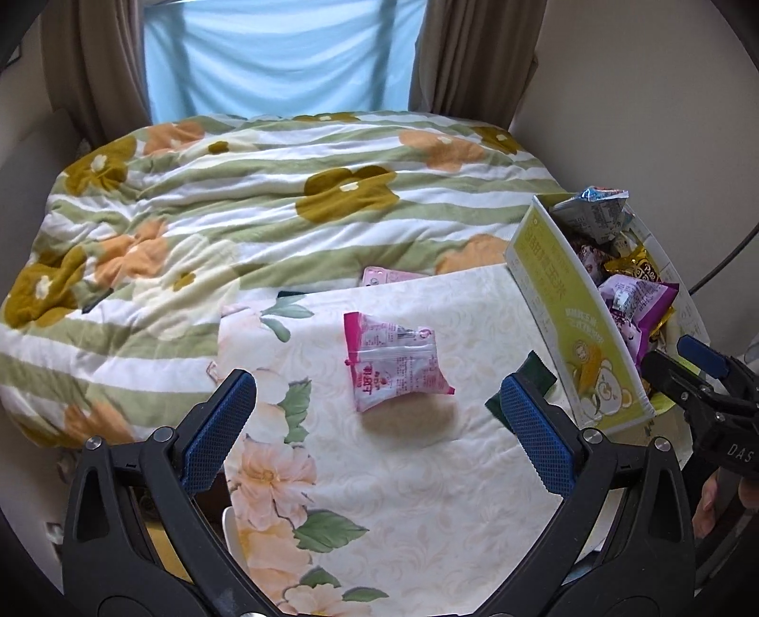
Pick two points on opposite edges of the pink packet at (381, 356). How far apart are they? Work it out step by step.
Real size ≈ 9.0 cm
Edge pixels: (345, 364), (436, 346)
Size in the image = sqrt((436 - 345)^2 + (364 - 346)^2) = 93 px
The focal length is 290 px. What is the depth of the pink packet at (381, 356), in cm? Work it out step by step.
Distance from the camera = focal length * real size / size in the image = 290 * 9.0 / 93 = 28.1 cm
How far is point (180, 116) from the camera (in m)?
0.95
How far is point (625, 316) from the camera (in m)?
0.22
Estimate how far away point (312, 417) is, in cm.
26.4
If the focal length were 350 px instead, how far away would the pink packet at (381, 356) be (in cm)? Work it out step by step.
Distance from the camera = focal length * real size / size in the image = 350 * 9.0 / 93 = 33.9 cm
